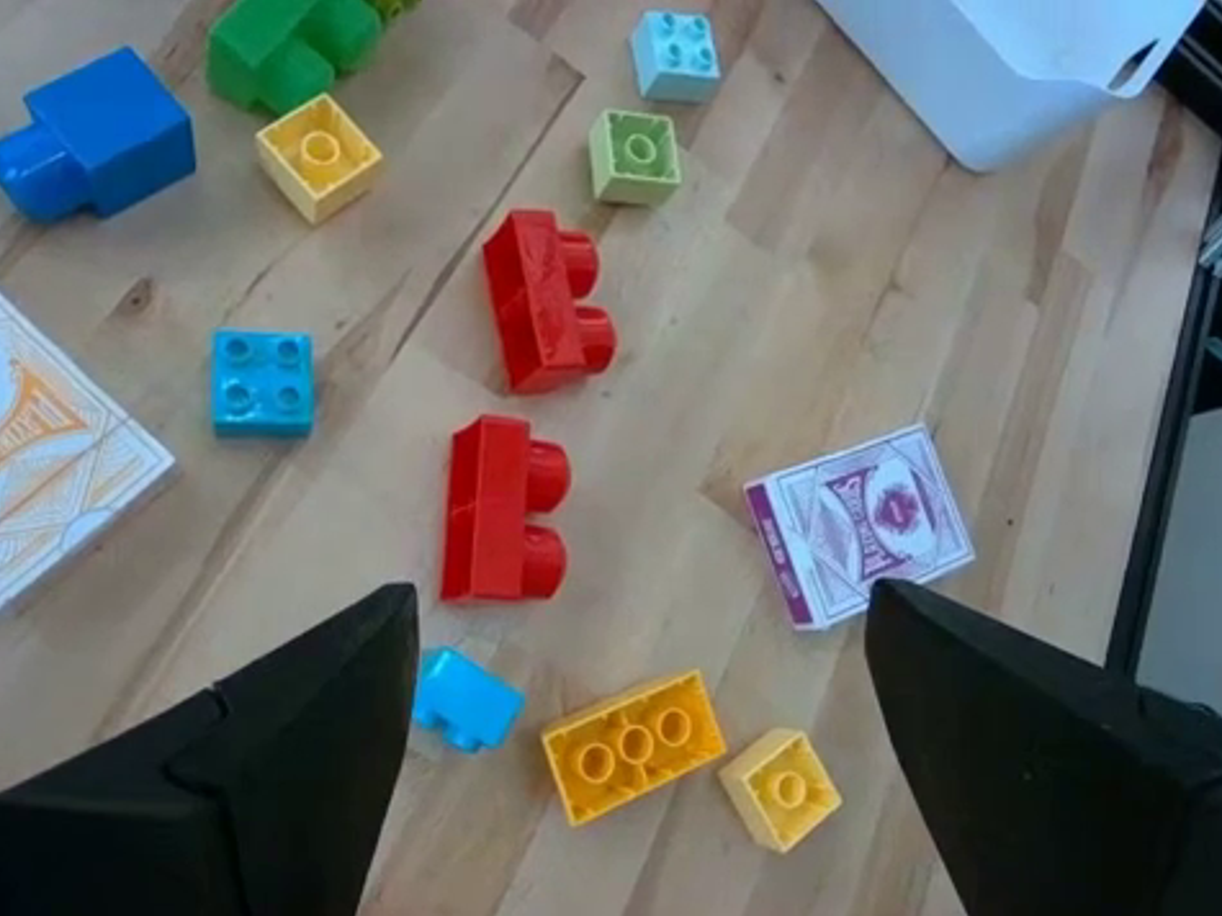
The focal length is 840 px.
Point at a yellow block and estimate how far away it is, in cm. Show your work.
Pixel: (629, 744)
Edges: (554, 779), (711, 713)
Size in pixels = √((711 - 554)² + (779 - 713)²) = 170 px
Real size ≈ 6.2 cm
Distance from the camera = focal length × real size / size in pixels = 840 × 6.2 / 170 = 30.6 cm
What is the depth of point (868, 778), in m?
0.347
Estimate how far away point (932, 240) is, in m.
0.429
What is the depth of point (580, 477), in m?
0.332
